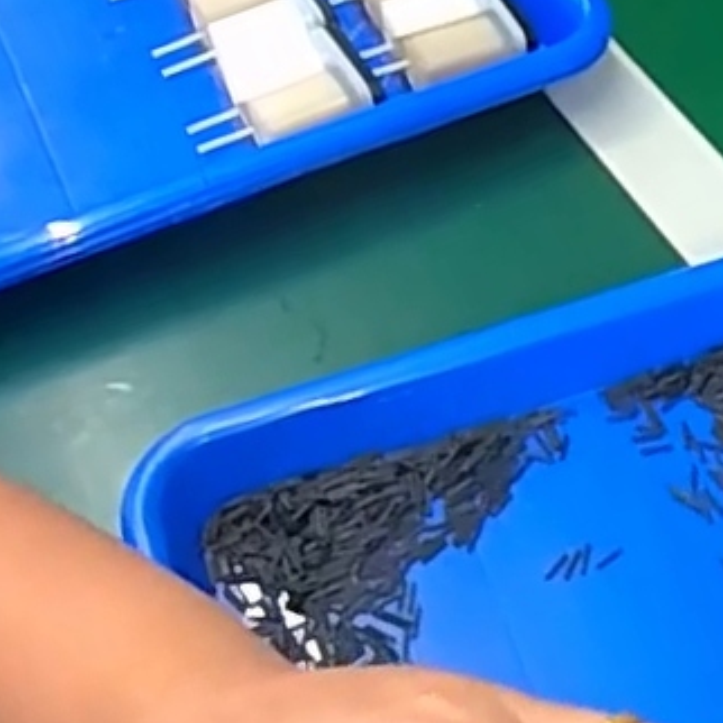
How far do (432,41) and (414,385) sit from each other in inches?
5.93

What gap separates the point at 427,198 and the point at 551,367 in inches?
3.90

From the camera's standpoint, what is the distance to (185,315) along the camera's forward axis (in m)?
0.450

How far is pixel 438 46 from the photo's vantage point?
1.543 ft

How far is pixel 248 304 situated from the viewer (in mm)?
450

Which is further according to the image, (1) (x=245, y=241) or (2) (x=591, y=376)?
(1) (x=245, y=241)

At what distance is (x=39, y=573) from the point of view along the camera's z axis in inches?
11.80

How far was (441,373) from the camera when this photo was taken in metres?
0.391

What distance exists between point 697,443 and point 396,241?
132 mm

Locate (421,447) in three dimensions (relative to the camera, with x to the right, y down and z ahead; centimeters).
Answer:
(1.8, 2.6, 39.6)

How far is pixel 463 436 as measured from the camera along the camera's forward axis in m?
0.397

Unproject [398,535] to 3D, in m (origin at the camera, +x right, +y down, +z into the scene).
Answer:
(0.011, 0.051, 0.381)

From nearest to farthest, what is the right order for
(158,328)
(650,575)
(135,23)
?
(650,575) → (158,328) → (135,23)

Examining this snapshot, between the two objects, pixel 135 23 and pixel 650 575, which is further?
pixel 135 23

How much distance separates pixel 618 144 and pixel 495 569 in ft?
0.603

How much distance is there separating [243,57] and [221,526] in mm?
187

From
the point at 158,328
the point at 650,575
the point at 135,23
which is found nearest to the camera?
the point at 650,575

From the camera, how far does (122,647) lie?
0.280 meters

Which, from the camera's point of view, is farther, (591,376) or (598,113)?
(598,113)

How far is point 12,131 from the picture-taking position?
0.496 metres

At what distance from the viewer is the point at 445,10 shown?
482 millimetres

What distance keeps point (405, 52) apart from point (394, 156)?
3.9 centimetres

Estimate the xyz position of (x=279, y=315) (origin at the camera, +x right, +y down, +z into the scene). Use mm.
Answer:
(-28, -16, 447)
